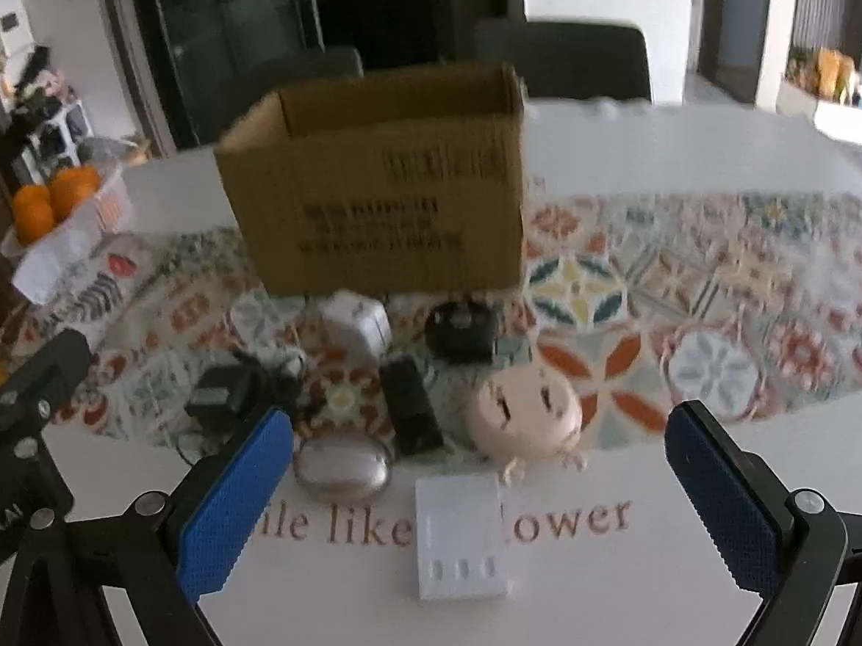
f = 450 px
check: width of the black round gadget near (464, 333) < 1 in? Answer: no
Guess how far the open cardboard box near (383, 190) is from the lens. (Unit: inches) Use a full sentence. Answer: From the viewpoint of this photo, the open cardboard box near (383, 190) is 12.5 in away.
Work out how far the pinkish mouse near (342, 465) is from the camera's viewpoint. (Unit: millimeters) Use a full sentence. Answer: The pinkish mouse near (342, 465) is at a depth of 238 mm.
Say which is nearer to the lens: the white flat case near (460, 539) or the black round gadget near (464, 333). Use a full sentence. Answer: Depth-wise, of the white flat case near (460, 539) and the black round gadget near (464, 333), the nearer is the white flat case.
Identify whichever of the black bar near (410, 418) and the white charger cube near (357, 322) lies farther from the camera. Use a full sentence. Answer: Comparing the white charger cube near (357, 322) and the black bar near (410, 418), the more distant object is the white charger cube.
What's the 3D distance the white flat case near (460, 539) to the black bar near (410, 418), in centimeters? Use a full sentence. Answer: The black bar near (410, 418) lies at a distance from the white flat case near (460, 539) of about 8.1 cm.
